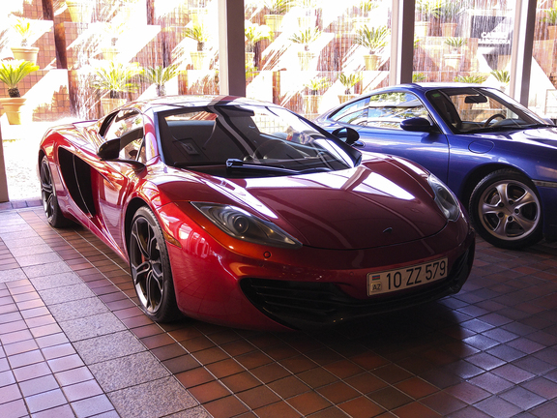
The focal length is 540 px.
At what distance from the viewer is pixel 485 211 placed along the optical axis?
4.23 metres

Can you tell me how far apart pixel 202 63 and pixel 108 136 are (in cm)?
314

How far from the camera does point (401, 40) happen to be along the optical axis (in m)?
7.85

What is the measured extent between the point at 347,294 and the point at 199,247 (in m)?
0.68

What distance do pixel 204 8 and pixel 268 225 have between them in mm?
4952

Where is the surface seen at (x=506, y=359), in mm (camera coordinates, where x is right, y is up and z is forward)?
(1039, -686, 2457)

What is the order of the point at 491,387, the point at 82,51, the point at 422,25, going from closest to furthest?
the point at 491,387, the point at 82,51, the point at 422,25

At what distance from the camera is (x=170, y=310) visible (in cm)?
274

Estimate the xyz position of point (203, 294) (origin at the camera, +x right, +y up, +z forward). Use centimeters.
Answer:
(-34, -39, 246)

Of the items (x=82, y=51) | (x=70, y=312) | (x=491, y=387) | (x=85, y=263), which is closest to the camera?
(x=491, y=387)

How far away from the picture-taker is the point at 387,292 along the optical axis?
2374mm

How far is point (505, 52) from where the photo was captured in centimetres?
913

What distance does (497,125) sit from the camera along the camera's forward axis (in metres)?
4.62

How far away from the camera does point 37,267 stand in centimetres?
387

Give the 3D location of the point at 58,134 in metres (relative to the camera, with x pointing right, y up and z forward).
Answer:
(-1.82, 0.62, 4.49)

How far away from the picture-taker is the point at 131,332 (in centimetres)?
280

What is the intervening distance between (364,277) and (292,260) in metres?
0.32

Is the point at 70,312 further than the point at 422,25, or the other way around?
the point at 422,25

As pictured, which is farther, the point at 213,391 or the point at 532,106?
the point at 532,106

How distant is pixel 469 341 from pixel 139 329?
167 centimetres

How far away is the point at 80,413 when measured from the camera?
2.11 metres

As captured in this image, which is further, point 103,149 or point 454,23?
point 454,23

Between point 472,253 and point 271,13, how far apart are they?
5.14 m
